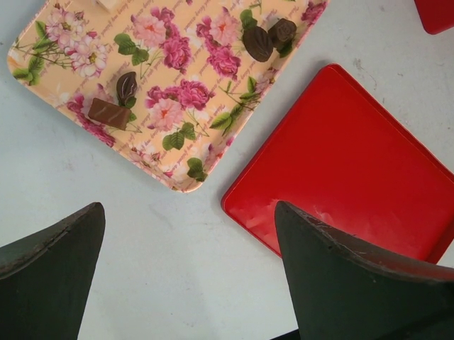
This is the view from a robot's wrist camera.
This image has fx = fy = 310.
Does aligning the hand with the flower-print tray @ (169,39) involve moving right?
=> no
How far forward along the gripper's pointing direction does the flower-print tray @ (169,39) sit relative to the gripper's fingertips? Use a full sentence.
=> The forward offset of the flower-print tray @ (169,39) from the gripper's fingertips along the tool axis is 21.2 cm.
